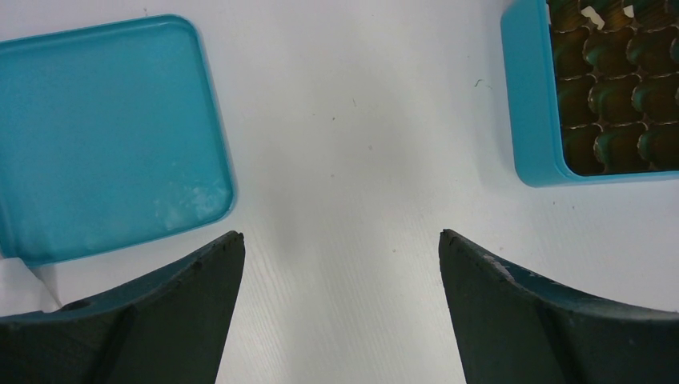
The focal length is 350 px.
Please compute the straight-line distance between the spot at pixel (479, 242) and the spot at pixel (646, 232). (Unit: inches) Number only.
6.9
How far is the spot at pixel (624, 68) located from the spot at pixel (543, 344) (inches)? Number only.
13.5
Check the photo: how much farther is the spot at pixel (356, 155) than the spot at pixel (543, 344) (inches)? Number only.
9.6
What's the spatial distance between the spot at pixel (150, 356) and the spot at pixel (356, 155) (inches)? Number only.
10.0
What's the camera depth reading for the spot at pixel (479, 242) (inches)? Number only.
12.6
